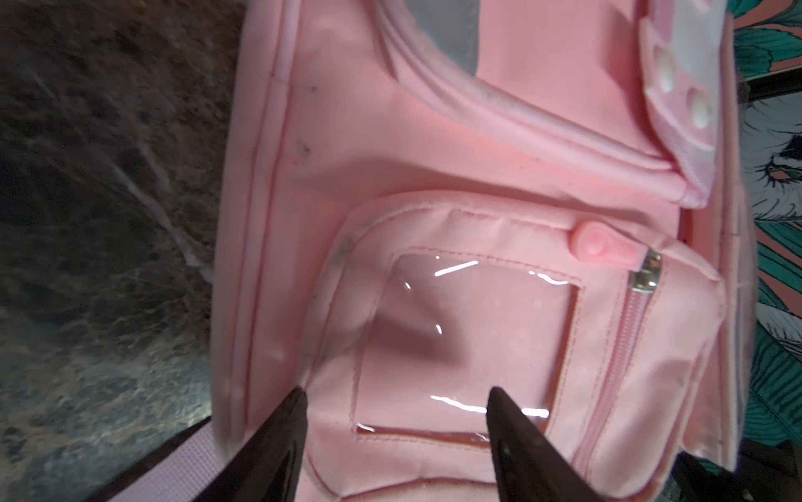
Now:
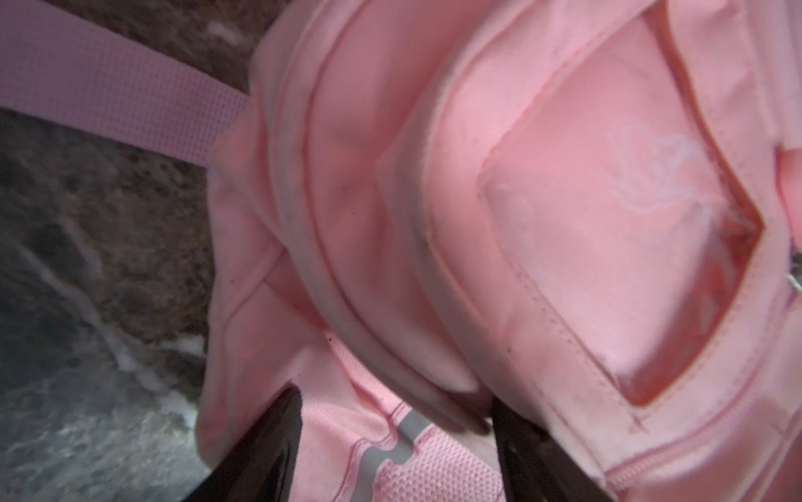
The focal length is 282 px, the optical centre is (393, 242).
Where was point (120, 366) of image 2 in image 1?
[187, 262]
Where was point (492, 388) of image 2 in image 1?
moved
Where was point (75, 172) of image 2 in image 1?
[146, 109]
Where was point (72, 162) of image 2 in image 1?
[143, 101]
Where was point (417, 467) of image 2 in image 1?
hidden
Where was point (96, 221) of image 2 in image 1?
[162, 146]
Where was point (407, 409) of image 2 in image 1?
hidden
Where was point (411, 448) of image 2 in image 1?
hidden
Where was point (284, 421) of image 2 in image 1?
on the gripper
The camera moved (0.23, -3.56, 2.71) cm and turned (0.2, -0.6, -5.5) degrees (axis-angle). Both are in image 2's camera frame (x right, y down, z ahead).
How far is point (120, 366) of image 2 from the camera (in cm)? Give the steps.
Same point in image 1: (187, 262)
Lens distortion: small
Corrected for the turn = (187, 262) rotated by (-0.2, 0.6, 5.5) degrees = (190, 243)
Shift in y = 243 − 366 = -123 px
Pixels from centre = 243 − 242 = 1 px
Depth = (focal length × move down − pixels from centre × move ahead) ÷ shift = (282 × (-3.56) − 1 × 2.71) ÷ (-123) = (-1003.92 − 2.71) ÷ (-123) = -1006.63 ÷ (-123) = 8.2 cm
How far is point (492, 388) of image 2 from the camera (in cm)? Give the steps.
Same point in image 1: it moved, so can't triangulate
Depth ≈ 8.2 cm
